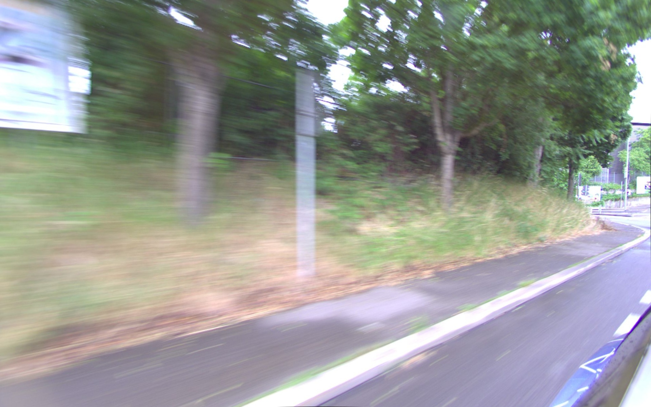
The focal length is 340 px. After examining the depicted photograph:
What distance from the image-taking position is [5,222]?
3917 millimetres

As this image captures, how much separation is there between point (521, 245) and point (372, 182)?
185 inches

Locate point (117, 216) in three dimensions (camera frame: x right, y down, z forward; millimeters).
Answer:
(-2774, 227, 4590)

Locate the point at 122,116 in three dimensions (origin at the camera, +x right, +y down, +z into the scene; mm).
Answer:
(-3945, -1583, 6685)

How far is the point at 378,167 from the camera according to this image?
33.4 feet

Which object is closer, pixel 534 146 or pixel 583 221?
pixel 583 221

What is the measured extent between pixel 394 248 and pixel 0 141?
693cm

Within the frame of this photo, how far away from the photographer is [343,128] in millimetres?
10388

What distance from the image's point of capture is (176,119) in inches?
397

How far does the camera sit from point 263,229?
5.63m

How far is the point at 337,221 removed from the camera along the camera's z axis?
6690 mm

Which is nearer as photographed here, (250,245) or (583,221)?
(250,245)

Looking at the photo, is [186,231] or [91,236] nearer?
[91,236]

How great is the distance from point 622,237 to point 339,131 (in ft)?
39.6

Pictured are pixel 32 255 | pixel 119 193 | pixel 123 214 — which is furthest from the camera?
pixel 119 193

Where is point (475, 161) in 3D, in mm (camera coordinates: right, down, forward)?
(7209, -1699, 15757)

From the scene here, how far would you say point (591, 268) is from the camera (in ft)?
24.9

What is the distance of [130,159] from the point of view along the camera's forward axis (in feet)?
18.9

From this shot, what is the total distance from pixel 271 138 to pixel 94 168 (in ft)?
15.3

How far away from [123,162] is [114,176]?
2.52 ft

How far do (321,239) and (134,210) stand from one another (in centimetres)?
308

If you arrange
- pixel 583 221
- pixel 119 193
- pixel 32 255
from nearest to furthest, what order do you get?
pixel 32 255 → pixel 119 193 → pixel 583 221

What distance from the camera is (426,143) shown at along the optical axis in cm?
1286
